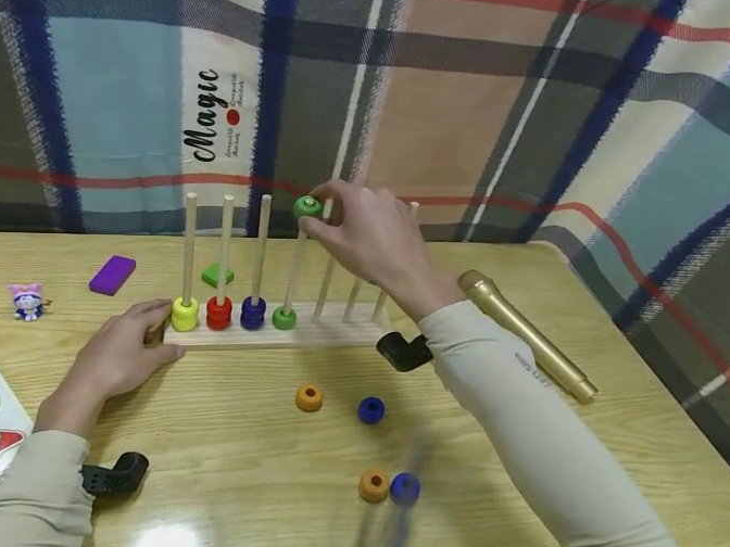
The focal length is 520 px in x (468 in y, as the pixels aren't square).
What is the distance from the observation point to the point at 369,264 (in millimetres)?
416

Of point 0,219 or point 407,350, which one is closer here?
point 407,350

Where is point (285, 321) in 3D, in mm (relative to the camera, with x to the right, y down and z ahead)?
(-95, 64, 617)

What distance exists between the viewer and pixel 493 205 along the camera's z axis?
0.801 meters

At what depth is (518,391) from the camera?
377 mm

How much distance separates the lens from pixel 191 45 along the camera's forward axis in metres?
0.556

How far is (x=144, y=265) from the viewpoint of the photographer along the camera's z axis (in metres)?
0.660

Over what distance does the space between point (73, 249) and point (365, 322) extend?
0.393 m

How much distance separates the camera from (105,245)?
2.193ft

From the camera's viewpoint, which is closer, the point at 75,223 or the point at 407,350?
the point at 407,350

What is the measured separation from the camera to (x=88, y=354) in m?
0.483

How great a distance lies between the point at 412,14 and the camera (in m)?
0.541

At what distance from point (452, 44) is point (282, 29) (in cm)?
19.7

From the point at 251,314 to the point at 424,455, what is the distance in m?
0.252

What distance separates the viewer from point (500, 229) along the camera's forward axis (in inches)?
32.89

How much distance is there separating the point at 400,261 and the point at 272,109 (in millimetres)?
322

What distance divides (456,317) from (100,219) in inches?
20.43

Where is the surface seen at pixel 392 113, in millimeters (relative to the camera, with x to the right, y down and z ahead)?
(34, -221, 631)

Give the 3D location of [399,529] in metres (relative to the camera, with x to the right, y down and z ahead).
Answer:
(0.030, 0.257, 0.485)

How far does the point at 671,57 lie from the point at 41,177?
764 millimetres
